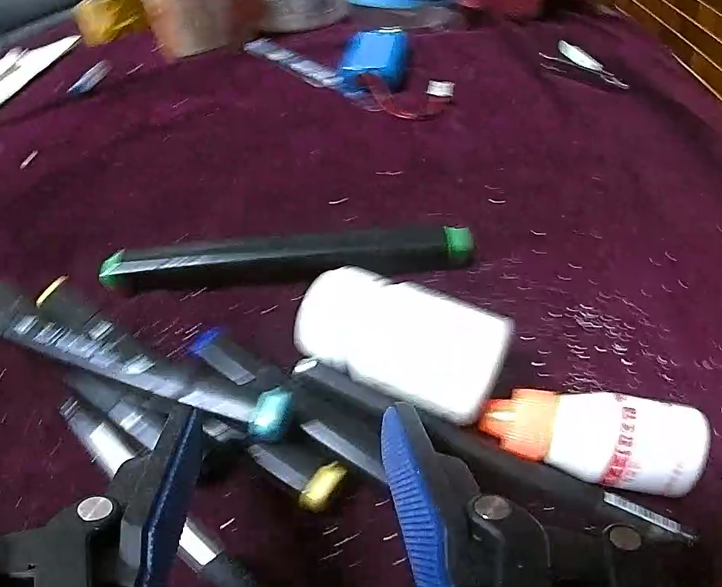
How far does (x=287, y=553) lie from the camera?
0.119 metres

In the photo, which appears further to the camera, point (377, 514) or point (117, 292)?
point (117, 292)

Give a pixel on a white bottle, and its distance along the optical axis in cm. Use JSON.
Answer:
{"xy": [398, 344], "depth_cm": 12.9}

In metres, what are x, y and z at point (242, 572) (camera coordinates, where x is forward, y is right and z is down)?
(0.115, -0.031, 0.080)

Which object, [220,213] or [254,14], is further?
[254,14]

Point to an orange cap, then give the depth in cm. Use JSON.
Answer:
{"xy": [533, 424], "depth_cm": 12.3}

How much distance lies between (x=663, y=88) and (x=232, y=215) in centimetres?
29.8

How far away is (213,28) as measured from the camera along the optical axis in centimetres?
31.1

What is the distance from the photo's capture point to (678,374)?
0.149 meters

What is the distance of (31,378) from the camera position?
0.156 m

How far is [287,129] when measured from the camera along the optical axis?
0.251m

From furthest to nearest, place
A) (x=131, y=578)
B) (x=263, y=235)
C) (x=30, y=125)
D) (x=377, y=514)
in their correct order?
(x=30, y=125)
(x=263, y=235)
(x=377, y=514)
(x=131, y=578)

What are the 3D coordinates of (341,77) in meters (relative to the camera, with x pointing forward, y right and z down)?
(0.267, -0.008, -0.131)

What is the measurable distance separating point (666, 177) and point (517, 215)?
10.5 cm

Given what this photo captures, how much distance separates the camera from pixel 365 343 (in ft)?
0.431

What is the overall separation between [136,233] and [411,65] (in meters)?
0.208

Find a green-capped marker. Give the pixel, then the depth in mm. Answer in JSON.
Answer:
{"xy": [289, 256], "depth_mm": 174}

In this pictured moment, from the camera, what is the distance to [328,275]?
149 mm

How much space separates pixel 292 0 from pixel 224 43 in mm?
65

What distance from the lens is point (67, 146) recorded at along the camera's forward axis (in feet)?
0.877
